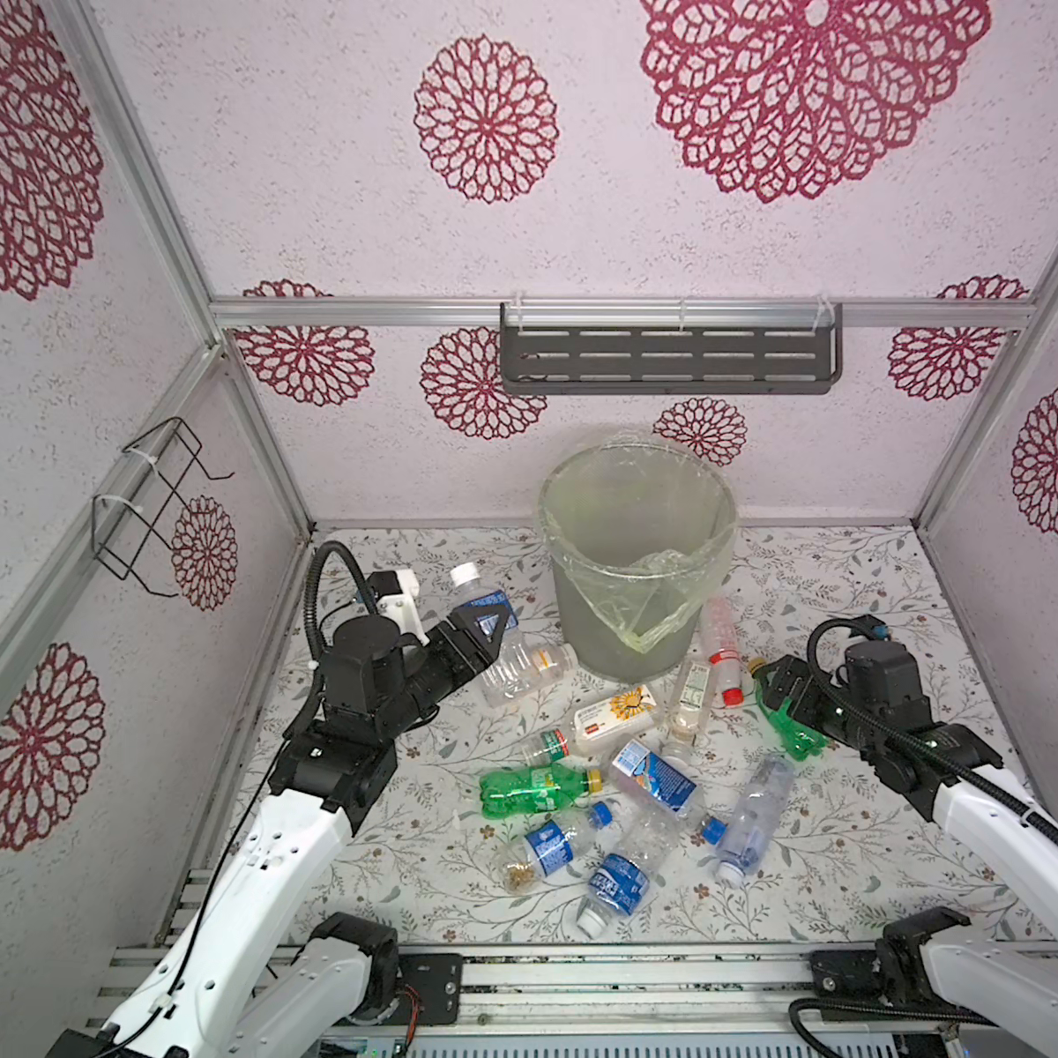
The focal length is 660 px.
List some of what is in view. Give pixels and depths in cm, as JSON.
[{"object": "white bottle red cap", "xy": [718, 627], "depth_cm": 102.0}, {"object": "green soda bottle yellow cap", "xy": [548, 786], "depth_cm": 85.6}, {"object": "grey mesh waste bin", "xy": [638, 549], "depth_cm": 80.9}, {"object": "pepsi bottle blue cap", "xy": [547, 848], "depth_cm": 80.5}, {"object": "translucent green bin liner", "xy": [623, 517], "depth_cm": 97.2}]
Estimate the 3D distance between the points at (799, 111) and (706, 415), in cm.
43.9
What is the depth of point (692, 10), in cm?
70.4
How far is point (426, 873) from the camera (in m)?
0.840
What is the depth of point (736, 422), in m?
1.128
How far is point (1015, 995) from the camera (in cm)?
53.8
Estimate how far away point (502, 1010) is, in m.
0.741
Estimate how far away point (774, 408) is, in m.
1.103
